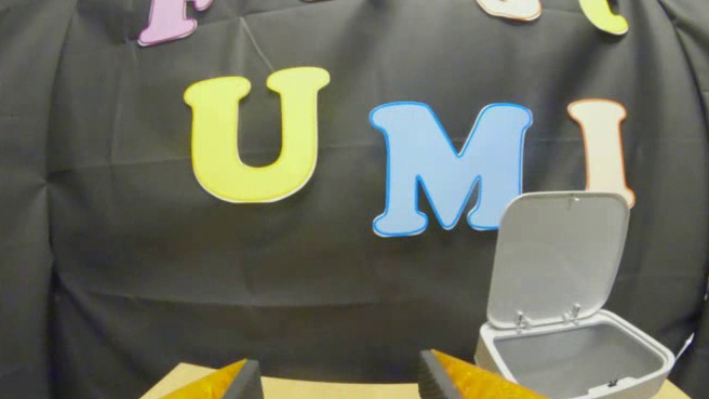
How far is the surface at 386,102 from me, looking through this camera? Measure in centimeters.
78.5 centimeters
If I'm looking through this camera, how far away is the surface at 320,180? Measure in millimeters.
779 millimeters
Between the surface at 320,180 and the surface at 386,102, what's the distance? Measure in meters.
0.260 meters
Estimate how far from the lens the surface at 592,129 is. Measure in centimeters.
74.7 centimeters
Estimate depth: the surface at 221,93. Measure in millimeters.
777 millimeters
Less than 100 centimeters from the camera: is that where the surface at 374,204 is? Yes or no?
Yes
